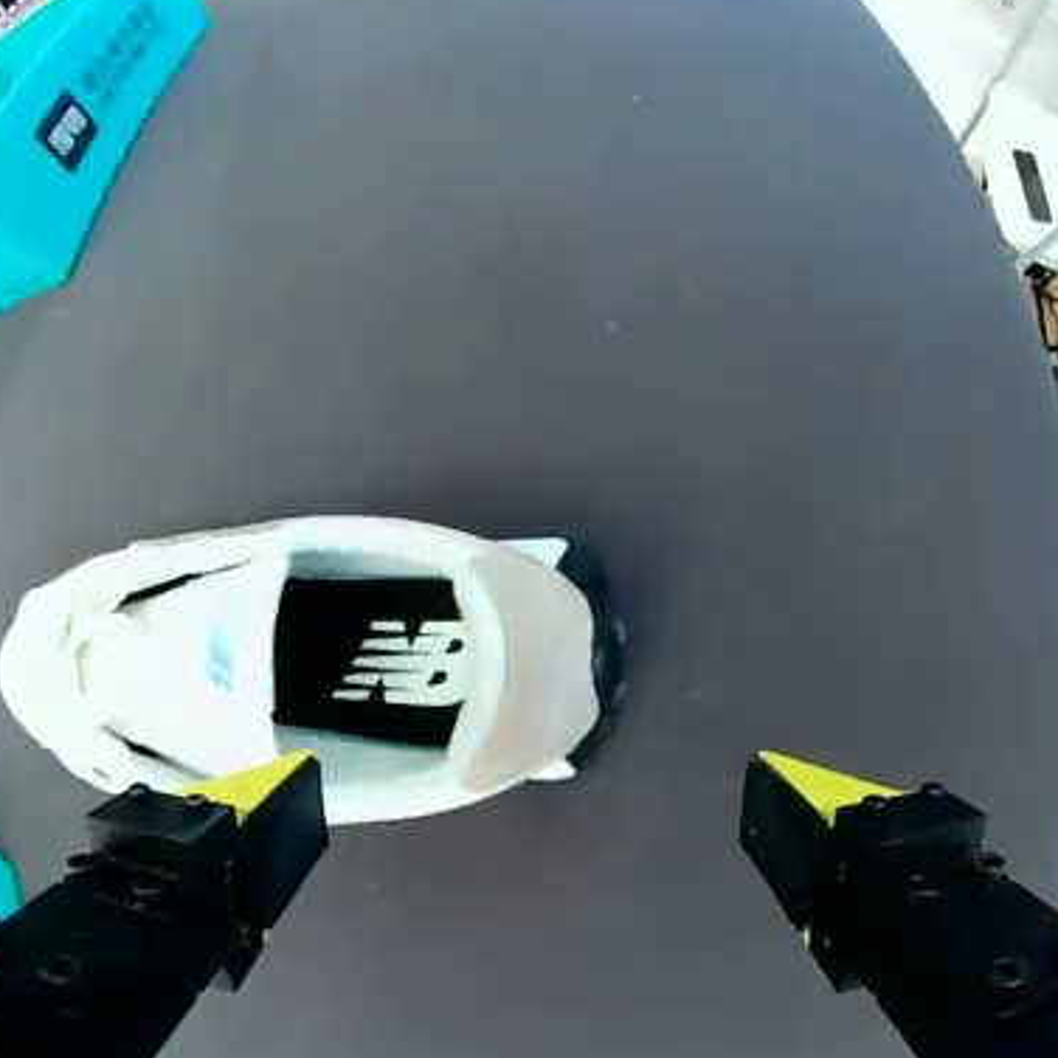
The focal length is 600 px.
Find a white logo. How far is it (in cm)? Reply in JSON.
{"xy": [420, 671], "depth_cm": 19.5}
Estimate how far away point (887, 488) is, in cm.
23.8
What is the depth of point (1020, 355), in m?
0.24
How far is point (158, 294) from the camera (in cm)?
29.0
